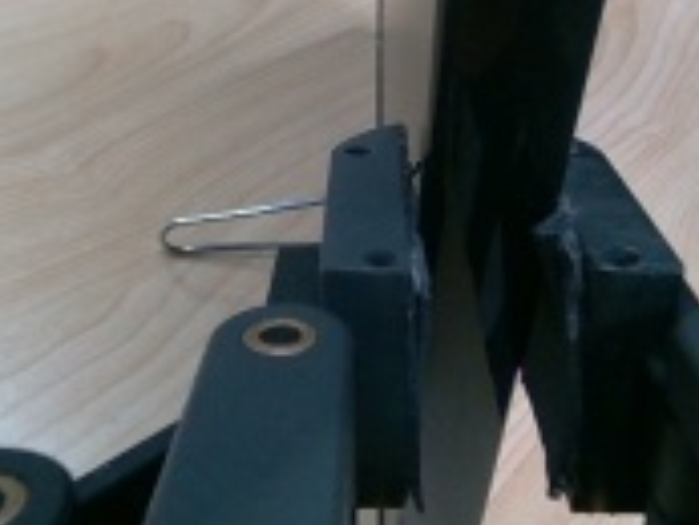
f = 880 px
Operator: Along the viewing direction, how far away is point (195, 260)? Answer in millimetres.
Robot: Depth: 286 millimetres.
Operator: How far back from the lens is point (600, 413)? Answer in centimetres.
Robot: It's 8.2 centimetres away.
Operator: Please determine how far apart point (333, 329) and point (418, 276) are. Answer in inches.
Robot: About 0.5 inches.
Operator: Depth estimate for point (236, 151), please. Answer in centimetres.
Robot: 32.2 centimetres from the camera.
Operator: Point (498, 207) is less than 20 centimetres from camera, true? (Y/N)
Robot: Y
